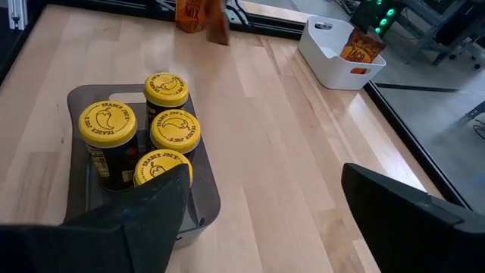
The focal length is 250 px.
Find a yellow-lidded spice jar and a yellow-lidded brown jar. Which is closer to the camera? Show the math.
Yellow-lidded spice jar: at (165, 86), depth ≈ 28.4 cm
Yellow-lidded brown jar: at (107, 118), depth ≈ 23.3 cm
Comparison: 23.3 < 28.4
Closer to the camera: yellow-lidded brown jar
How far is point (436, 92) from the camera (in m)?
2.968
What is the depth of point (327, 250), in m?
0.328
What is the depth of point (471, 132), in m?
2.577
